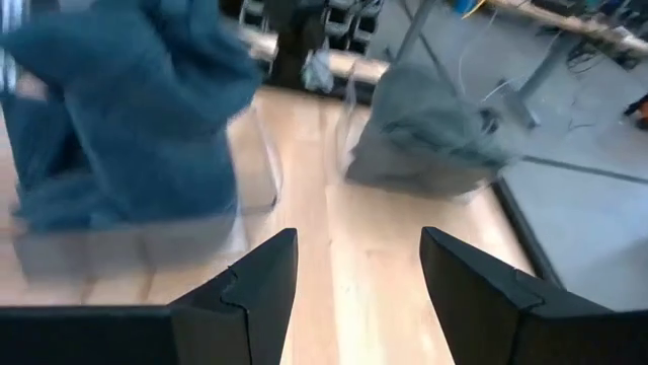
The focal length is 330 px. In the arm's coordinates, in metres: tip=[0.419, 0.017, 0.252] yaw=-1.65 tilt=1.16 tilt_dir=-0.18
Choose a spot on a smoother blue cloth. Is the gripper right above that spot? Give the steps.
Smoother blue cloth: pixel (156, 76)
Where the gripper would land: below the image
Offset right in the image: about -0.115 m
Offset up in the image: about 0.129 m
Image right, in the arm's axes = (cos(yaw), sin(yaw)) = (cos(-1.65), sin(-1.65)) = (-0.079, -0.997)
Image up, in the arm's axes = (-sin(yaw), cos(yaw)) = (0.997, -0.079)
Move = offset right * image right + offset up * image up = -0.115 * (-0.079, -0.997) + 0.129 * (0.997, -0.079) = (0.138, 0.104) m
Target = tip + move = (0.419, 0.017) + (0.138, 0.104) = (0.557, 0.121) m
Distance to move = sqrt(0.138^2 + 0.104^2) = 0.173 m
Lined up (within 0.02 m)? 0.173 >= 0.02, so no
